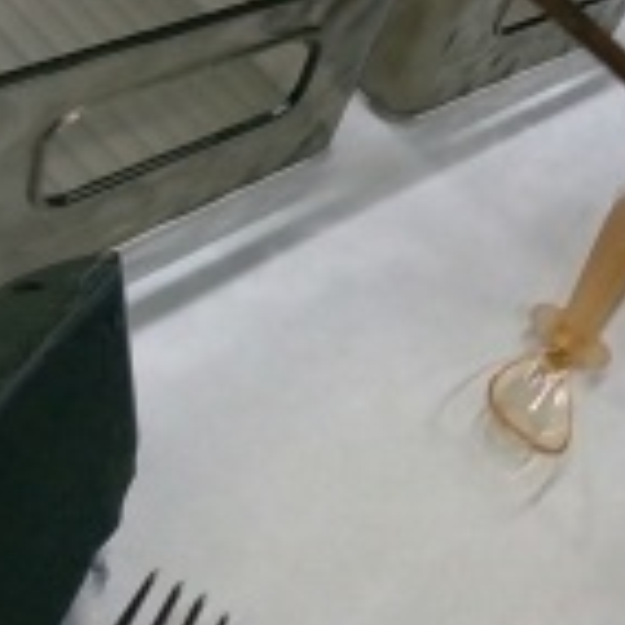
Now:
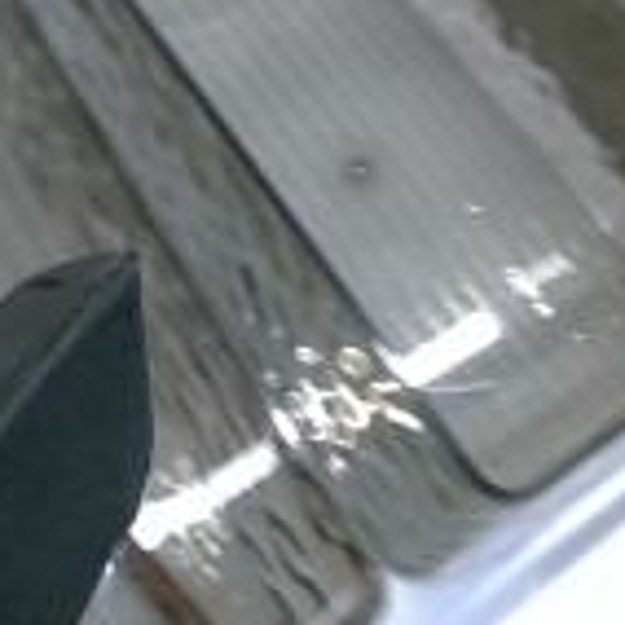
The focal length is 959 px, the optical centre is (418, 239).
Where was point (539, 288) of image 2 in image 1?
hidden
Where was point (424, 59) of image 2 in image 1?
out of view
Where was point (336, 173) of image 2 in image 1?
out of view
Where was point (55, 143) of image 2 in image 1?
out of view
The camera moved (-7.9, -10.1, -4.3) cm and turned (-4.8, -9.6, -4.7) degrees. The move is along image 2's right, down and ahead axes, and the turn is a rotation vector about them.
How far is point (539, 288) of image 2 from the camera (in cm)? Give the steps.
Same point in image 1: hidden, so can't triangulate
Estimated depth: about 34.5 cm
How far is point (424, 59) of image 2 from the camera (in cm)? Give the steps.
Same point in image 1: out of view, so can't triangulate
Estimated depth: about 39.3 cm
